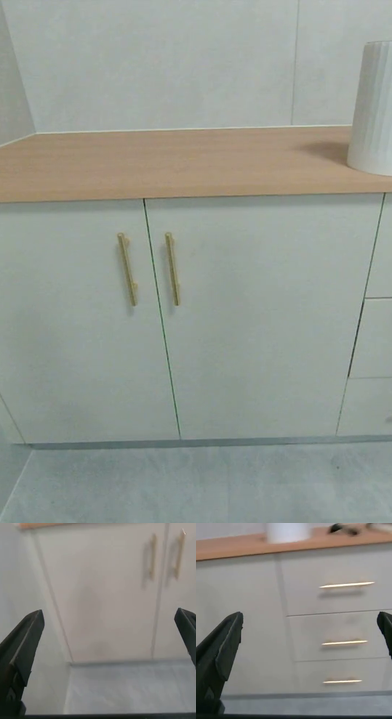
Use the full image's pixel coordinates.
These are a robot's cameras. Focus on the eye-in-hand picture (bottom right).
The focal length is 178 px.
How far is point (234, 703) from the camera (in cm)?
95.3
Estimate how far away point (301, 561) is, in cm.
53.2
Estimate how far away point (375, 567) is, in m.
0.535
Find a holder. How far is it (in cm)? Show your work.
Location: (287, 531)
Opposite edges: (266, 533), (310, 533)
Size in pixels = 310 - 266 = 44 px
Real size ≈ 13.4 cm
Depth = focal length · real size / size in pixels = 178 · 13.4 / 44 = 54.2 cm
